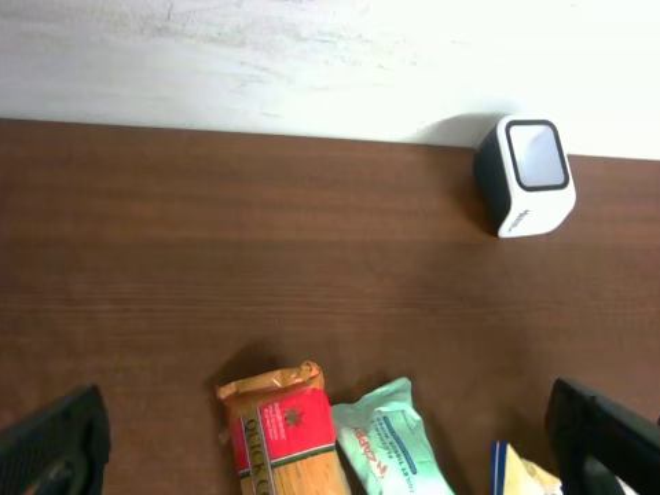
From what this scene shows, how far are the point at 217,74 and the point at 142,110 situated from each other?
0.332 feet

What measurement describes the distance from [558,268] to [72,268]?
1.724 feet

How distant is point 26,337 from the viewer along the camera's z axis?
375mm

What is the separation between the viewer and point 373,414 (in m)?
0.370

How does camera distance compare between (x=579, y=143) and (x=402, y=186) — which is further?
(x=579, y=143)

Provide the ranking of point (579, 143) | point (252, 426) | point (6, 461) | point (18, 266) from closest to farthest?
1. point (6, 461)
2. point (252, 426)
3. point (18, 266)
4. point (579, 143)

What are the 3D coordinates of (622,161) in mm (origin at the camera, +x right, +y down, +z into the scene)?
(434, -128, 657)

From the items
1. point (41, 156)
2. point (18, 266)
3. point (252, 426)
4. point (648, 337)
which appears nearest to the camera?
point (252, 426)

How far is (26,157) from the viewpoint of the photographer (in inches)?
18.20

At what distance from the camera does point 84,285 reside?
1.338 feet

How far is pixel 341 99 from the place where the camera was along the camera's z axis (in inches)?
20.32

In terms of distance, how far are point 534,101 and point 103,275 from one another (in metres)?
0.523

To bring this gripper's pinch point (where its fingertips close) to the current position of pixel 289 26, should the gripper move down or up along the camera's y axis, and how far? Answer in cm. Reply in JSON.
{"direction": "up", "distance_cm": 24.7}

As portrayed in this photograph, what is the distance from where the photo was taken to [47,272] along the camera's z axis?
1.332 feet

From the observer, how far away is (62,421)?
3.34 inches

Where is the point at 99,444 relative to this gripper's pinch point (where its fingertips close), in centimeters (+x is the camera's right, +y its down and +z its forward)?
(-4.9, 0.9, 0.1)

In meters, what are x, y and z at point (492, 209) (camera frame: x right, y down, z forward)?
(0.194, -0.045, 0.531)

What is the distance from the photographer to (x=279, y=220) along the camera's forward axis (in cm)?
48.5

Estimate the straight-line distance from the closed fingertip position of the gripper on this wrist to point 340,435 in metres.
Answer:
0.290

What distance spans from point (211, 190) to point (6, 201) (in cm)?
19.6

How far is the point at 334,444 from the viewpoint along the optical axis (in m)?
0.350

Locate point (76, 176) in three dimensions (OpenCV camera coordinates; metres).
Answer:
(-0.264, -0.074, 0.462)

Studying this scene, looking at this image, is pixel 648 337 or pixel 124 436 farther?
pixel 648 337

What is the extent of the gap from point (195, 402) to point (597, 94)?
571 mm

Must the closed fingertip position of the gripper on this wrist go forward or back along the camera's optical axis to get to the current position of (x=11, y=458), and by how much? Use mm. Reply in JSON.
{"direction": "back", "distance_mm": 22}

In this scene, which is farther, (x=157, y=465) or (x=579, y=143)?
(x=579, y=143)

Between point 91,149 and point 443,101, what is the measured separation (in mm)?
403
